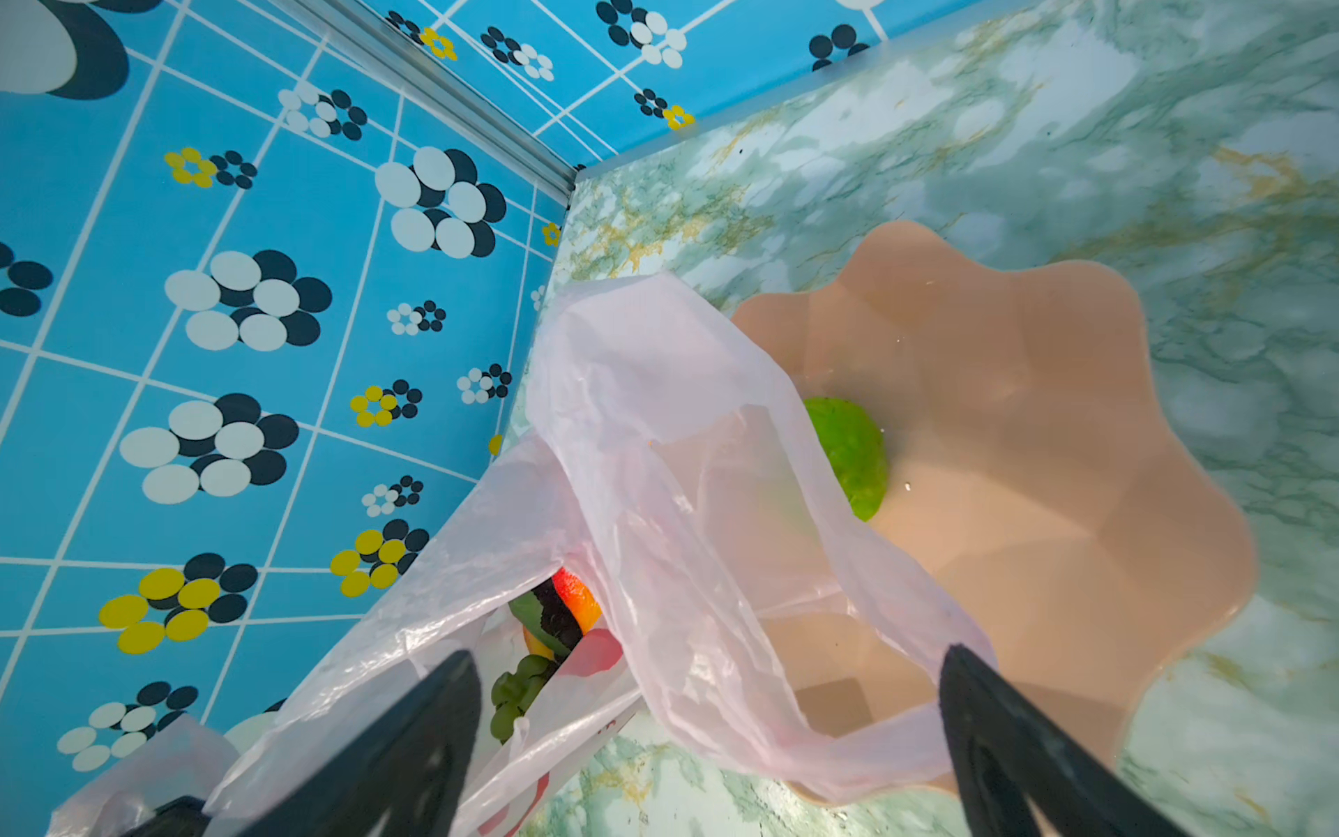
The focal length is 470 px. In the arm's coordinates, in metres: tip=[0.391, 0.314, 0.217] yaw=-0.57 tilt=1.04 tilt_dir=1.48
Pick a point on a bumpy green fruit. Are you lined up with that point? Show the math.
Bumpy green fruit: at (848, 431)
Spot straight below the gripper: (777, 662)
Offset right in the picture: about -0.014 m (measured in the arm's xy plane; from this camera angle, the point appears right of the landing spot)
Offset up in the picture: about 0.093 m
Picture right, in the arm's axes = (cos(yaw), sin(yaw)) = (cos(-0.57), sin(-0.57)) = (0.842, -0.540)
Picture up, in the arm's axes = (-sin(yaw), cos(yaw)) = (0.540, 0.842)
Move = offset right * picture right + offset up * picture up = -0.014 * (0.842, -0.540) + 0.093 * (0.540, 0.842) = (0.038, 0.086) m
New position = tip + move = (0.391, 0.314) + (0.038, 0.086) = (0.429, 0.400) m
Length of the move = sqrt(0.038^2 + 0.086^2) = 0.094 m
Lined up (within 0.02 m)? 0.094 >= 0.02, so no
